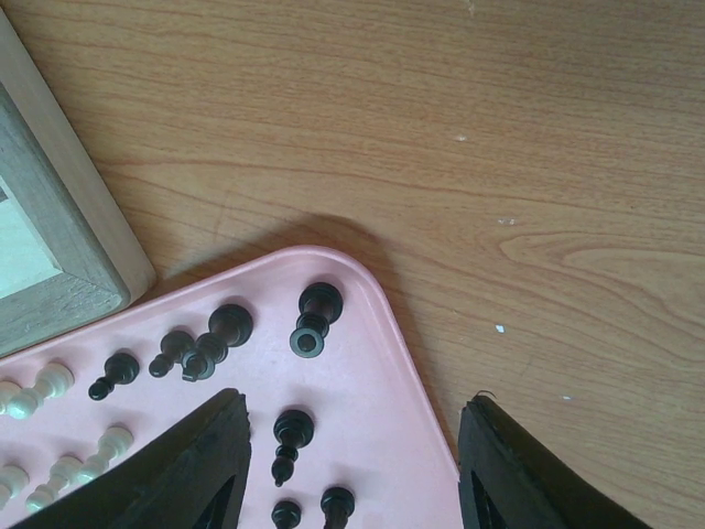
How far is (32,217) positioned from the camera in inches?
6.43

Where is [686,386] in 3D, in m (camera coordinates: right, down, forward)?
(0.149, 0.055, 0.190)

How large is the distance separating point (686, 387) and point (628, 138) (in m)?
0.116

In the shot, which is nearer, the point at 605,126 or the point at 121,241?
the point at 605,126

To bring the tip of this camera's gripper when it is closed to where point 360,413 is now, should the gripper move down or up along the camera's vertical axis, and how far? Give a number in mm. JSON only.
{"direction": "down", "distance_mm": 38}

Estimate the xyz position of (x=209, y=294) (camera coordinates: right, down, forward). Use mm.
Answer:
(-63, 14, 190)

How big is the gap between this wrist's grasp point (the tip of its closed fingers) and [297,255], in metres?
0.089

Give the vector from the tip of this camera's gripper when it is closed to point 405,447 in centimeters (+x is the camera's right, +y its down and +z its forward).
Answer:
(2.5, 5.6, 11.6)

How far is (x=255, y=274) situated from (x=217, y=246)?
0.022 meters

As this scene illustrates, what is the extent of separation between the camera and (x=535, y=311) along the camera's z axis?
0.606 feet

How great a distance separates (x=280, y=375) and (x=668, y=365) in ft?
0.569

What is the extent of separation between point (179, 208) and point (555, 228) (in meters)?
0.156

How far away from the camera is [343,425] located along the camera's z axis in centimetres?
20.9

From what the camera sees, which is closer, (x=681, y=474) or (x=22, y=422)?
(x=681, y=474)

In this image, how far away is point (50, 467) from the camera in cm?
23.6

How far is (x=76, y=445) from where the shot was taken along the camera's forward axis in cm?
22.8

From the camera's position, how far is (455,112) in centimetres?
16.2

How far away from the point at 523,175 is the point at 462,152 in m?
0.026

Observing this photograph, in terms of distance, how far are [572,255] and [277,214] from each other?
12.3cm

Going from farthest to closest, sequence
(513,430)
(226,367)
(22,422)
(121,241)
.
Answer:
1. (22,422)
2. (226,367)
3. (121,241)
4. (513,430)

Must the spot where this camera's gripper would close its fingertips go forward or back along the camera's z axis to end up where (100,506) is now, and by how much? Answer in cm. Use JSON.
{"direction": "back", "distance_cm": 4.0}

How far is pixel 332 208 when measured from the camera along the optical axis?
178mm

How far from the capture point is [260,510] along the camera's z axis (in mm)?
232

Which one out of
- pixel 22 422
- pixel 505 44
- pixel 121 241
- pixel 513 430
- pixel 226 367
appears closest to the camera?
pixel 513 430

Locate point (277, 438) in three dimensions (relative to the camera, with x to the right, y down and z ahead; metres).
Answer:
(-0.036, 0.083, 0.205)

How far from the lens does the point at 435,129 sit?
164mm

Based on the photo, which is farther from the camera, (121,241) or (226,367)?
(226,367)
